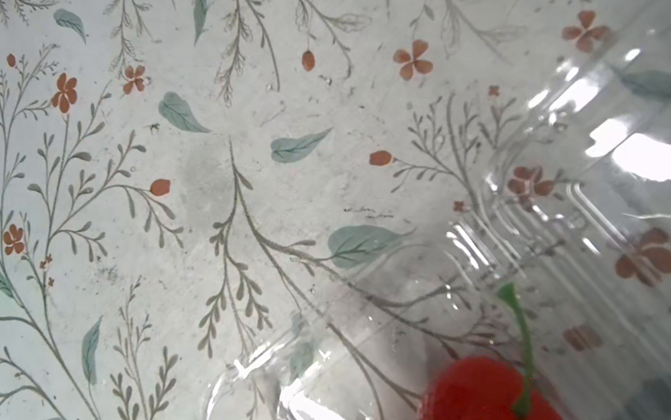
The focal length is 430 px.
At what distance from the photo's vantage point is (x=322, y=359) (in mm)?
157

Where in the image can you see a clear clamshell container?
(538, 260)

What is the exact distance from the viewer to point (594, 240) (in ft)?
0.45

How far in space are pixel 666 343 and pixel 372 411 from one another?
89 mm

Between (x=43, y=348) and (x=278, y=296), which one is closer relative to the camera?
(x=278, y=296)

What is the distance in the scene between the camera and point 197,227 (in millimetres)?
179

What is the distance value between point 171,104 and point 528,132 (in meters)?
0.15

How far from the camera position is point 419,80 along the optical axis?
6.21 inches

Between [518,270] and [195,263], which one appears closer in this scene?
[518,270]

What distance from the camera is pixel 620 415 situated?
0.424 feet

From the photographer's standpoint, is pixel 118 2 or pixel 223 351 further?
pixel 118 2

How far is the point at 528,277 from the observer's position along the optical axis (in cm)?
14.0

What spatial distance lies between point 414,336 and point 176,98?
139 mm

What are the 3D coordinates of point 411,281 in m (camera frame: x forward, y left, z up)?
(0.151, -0.025, -0.023)

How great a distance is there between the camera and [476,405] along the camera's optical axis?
0.11m

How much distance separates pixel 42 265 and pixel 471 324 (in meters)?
0.20

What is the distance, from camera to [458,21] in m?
0.16

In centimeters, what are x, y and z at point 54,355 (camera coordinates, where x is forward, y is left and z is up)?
(19.4, 13.5, -6.5)
